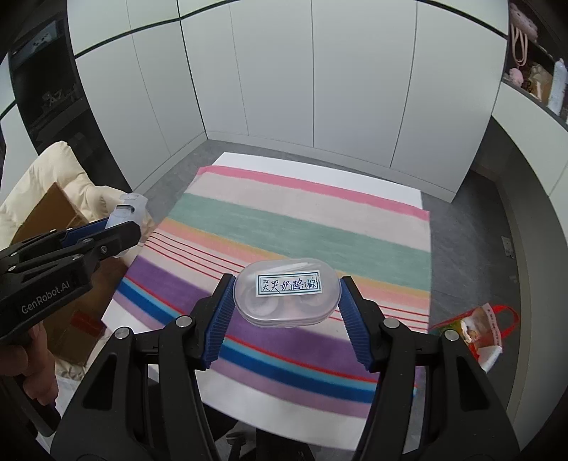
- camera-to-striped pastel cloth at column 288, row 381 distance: 24 cm
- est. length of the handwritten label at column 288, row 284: 3 cm
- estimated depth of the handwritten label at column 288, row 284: 11 cm
